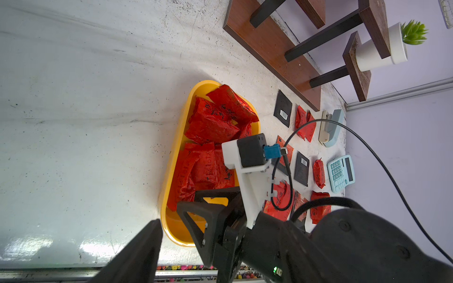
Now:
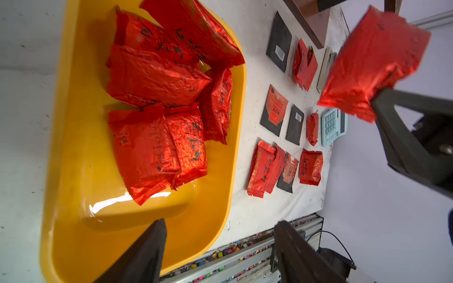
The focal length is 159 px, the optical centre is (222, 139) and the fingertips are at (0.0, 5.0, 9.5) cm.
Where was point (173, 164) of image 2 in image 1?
[215, 177]
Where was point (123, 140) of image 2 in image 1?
[190, 159]
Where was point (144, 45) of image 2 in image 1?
[206, 112]
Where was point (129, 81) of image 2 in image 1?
[198, 129]
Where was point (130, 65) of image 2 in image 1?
[202, 121]
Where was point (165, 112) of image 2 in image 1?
[212, 147]
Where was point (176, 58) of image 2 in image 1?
[221, 118]
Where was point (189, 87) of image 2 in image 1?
[228, 133]
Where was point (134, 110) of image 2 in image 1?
[197, 144]
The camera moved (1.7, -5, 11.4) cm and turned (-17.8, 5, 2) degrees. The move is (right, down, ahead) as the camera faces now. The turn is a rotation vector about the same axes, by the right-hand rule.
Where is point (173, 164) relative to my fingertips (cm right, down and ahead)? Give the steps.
Same point in image 1: (215, 177)
Lens distortion: small
Corrected for the turn = (215, 177) rotated by (17.8, -5, -2) degrees = (202, 127)
Shift in y = 127 - 164 = -37 px
Pixels from centre = 127 - 139 = -12 px
Depth = (focal length * move down - pixels from centre * move ahead) / shift = (159 * (-5) - (-12) * 11.4) / (-37) = (-795 - (-136.8)) / (-37) = -658.2 / (-37) = 17.8 cm
Right of the camera: about -5.5 cm
Down from the camera: about 2.6 cm
From the fingertips = (right, down, depth) - fingertips = (-5.5, 2.6, 17.8) - (0.0, 5.0, 9.5) = (-5.5, -2.4, 8.3) cm
Would closing now pinch that exact spot? no
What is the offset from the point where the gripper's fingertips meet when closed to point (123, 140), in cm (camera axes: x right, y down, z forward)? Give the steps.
Same point in image 1: (190, 159)
Lens distortion: small
Corrected for the turn = (190, 159) rotated by (17.8, -5, -2) degrees = (175, 110)
Shift in x = 175 - 123 = 52 px
Pixels from centre = 175 - 222 = -47 px
Depth = (focal length * move right - pixels from centre * move ahead) / shift = (159 * 1.7 - (-47) * 11.4) / 52 = (270.3 - (-535.8)) / 52 = 806.1 / 52 = 15.5 cm
Right of the camera = (x - centre x) * depth / focal length = (123 - 222) * 15.5 / 159 = -9.7 cm
Down from the camera = (y - centre y) * depth / focal length = (140 - 139) * 15.5 / 159 = 0.1 cm
From the fingertips = (right, down, depth) - fingertips = (-9.7, 0.1, 15.5) - (0.0, 5.0, 9.5) = (-9.7, -4.9, 6.0) cm
Would closing now pinch that exact spot? no
